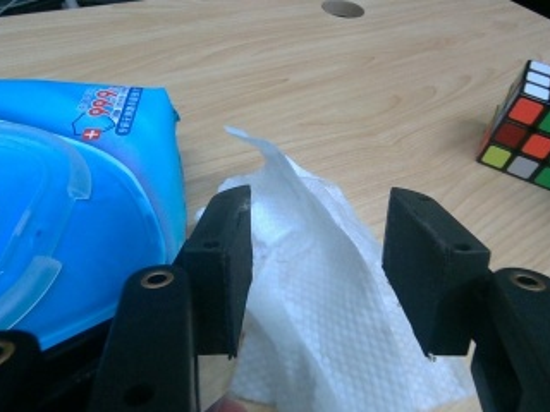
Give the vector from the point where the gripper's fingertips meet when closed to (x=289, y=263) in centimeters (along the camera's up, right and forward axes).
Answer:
(-2.3, -0.5, 8.4)

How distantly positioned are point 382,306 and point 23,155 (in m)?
0.166

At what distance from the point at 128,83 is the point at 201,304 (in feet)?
0.880

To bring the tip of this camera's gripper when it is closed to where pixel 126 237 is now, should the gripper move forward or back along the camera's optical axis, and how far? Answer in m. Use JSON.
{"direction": "forward", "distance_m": 0.020}

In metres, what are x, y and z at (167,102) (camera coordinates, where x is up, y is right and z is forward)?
(0.051, -0.052, 0.184)

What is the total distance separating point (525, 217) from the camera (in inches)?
9.19

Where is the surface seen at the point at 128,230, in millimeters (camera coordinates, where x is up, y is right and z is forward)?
(-9, -53, 136)

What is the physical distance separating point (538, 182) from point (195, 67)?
10.95 inches

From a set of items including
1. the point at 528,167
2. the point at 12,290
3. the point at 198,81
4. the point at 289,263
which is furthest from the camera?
the point at 198,81

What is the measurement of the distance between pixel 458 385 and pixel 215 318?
0.464ft

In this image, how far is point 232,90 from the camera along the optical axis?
30.1 centimetres

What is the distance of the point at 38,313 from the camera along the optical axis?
0.326ft

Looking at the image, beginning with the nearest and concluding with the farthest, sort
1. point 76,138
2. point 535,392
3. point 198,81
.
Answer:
point 535,392, point 76,138, point 198,81

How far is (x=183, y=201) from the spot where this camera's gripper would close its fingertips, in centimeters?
7.9

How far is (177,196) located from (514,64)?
0.379 metres

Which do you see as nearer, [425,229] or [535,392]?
[535,392]

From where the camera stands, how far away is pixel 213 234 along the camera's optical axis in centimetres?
7.9

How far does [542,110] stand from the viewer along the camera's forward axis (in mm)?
223

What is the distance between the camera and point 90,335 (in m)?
0.065

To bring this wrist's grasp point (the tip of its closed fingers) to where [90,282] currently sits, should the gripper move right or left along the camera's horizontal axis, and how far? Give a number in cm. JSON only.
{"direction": "left", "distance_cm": 7.0}

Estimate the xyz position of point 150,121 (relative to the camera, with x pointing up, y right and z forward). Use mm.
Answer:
(38, -56, 170)

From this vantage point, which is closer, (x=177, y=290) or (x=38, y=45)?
(x=177, y=290)

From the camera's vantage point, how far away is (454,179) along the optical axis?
25.2 cm

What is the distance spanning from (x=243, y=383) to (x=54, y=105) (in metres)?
0.146

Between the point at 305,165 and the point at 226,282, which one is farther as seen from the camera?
the point at 305,165

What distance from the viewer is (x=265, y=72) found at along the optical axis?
321 millimetres

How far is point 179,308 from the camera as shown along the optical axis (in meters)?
0.063
